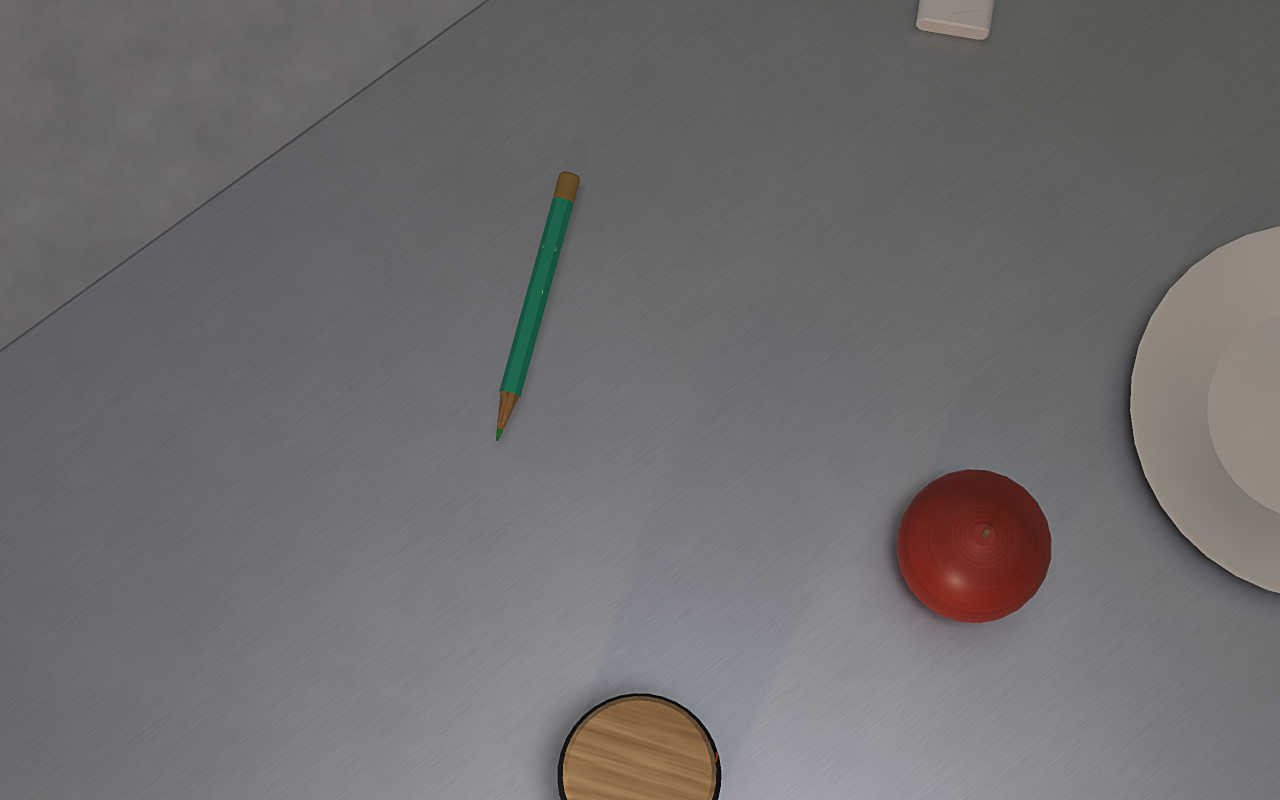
Q1. What is the distance between the camera and the spot at pixel (1165, 386)?
1) 117.8 centimetres 2) 70.6 centimetres 3) 25.3 centimetres 4) 42.3 centimetres
A1. 1

Q2. If I drew a straight line from the pencil at pixel (536, 296) to the spot at pixel (1140, 175), how long would it be?
1) 55.4 centimetres 2) 30.6 centimetres
A2. 2

Q3. What's the depth of the pencil at pixel (536, 296) in this frame?
1) 118.8 centimetres 2) 170.1 centimetres
A3. 1

Q4. Say whether the spot at pixel (1140, 175) sits closer to the lens than the spot at pixel (1, 33) does.
1) No 2) Yes
A4. 2

